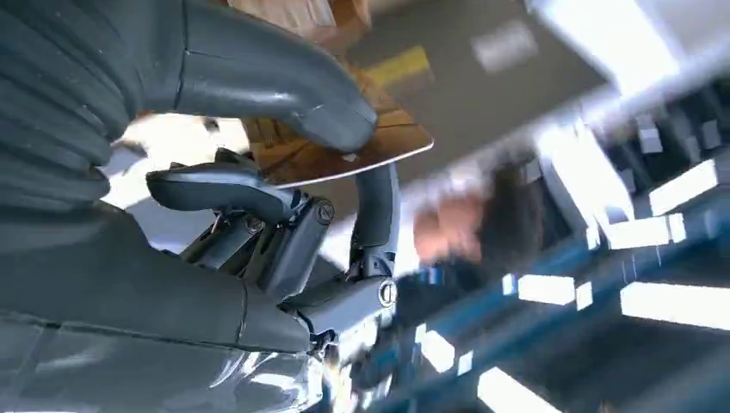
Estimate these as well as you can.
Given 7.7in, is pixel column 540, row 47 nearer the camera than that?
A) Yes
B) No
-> B)
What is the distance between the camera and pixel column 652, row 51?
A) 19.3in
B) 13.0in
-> A)
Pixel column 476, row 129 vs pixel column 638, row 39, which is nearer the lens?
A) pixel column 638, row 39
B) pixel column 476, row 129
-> B)
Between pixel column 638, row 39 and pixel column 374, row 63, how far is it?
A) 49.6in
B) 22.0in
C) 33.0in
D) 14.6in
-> D)
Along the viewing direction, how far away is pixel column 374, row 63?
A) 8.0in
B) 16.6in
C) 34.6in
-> B)
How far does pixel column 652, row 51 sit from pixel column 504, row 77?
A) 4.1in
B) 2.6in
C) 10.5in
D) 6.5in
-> C)
